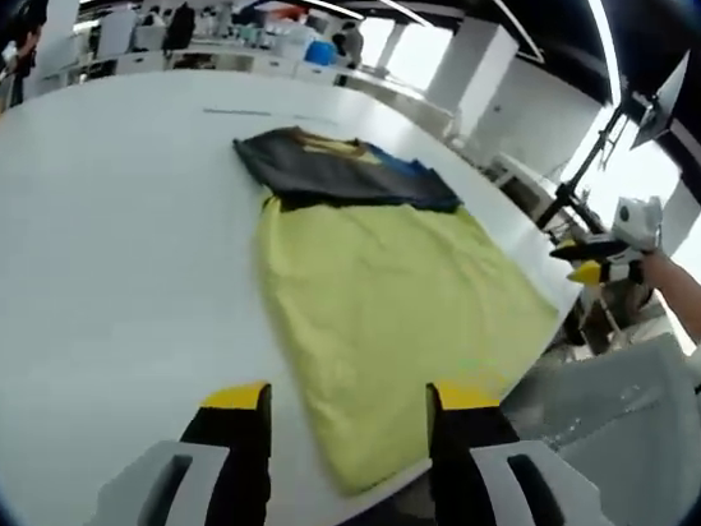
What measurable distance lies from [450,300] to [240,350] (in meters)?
0.185

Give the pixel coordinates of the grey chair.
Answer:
(617, 405)

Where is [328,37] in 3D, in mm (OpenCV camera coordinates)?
(-418, -4567, 4064)

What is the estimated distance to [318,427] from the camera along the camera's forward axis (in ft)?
0.419

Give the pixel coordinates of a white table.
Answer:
(93, 252)

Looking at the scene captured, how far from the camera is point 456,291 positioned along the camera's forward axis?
0.829 feet

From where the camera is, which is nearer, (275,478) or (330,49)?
(275,478)

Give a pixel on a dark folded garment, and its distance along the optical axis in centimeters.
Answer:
(336, 169), 33.3 centimeters

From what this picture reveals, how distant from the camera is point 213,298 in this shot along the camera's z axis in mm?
160

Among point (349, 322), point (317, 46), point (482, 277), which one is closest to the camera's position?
point (349, 322)

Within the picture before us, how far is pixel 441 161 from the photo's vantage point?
61.2 centimetres

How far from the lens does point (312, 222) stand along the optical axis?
242 mm

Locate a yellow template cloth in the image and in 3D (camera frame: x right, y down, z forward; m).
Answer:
(387, 303), at (0.029, 0.031, 0.209)

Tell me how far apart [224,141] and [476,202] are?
1.515ft

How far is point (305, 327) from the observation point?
166 mm

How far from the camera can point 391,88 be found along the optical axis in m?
2.574

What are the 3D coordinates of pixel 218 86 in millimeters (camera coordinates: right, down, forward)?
(-343, -469, 540)

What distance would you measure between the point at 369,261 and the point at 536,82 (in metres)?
5.436

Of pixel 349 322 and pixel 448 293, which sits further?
pixel 448 293

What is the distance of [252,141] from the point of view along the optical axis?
323 mm

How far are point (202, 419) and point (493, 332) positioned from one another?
0.816 ft
